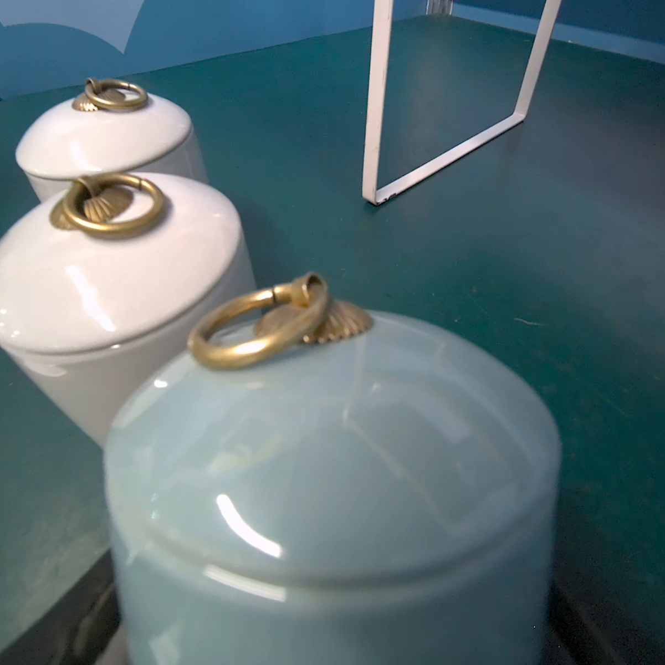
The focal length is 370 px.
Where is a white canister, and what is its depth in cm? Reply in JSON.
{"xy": [113, 130], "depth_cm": 16.0}
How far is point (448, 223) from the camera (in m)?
0.258
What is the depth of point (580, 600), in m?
0.063
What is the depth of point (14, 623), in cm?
11.9
